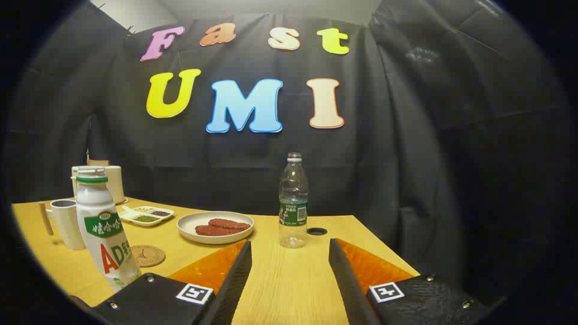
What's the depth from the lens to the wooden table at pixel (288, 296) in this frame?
It's roughly 20.2 centimeters from the lens.
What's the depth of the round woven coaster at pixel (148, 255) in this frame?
It's roughly 24.7 centimeters from the lens.
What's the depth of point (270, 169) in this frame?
It's roughly 79.9 centimeters from the lens.
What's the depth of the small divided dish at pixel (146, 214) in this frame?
It's roughly 44.8 centimeters from the lens.
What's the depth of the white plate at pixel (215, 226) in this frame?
It's roughly 45.6 centimeters from the lens.
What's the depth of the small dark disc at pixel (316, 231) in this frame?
It's roughly 45.8 centimeters from the lens.
